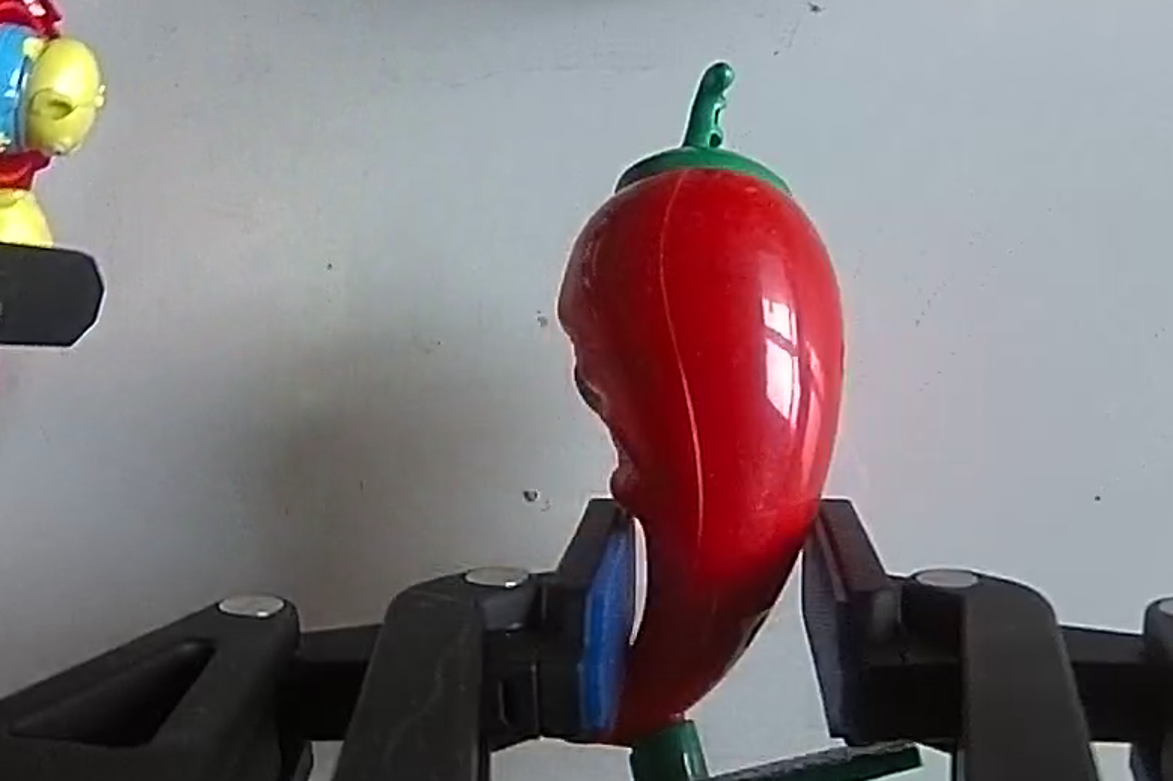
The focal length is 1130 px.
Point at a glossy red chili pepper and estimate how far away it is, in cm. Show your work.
Location: (696, 300)
Endpoints: (597, 413), (841, 381)
Span in pixels = sqrt((841 - 597)**2 + (413 - 381)**2) = 246 px
True span ~ 3.0 cm
Distance from the camera = focal length * true span / span in pixels = 1130 * 3.0 / 246 = 13.8 cm
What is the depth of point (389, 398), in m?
0.226
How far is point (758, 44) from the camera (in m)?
0.244
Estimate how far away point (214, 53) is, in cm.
27.9
